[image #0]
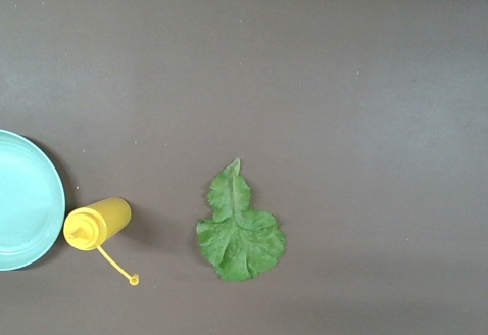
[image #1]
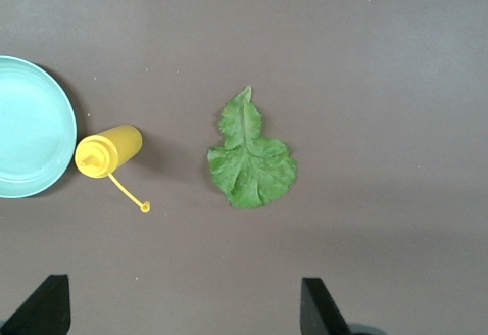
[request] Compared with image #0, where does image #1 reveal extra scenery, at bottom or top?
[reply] bottom
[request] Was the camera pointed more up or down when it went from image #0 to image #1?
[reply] down
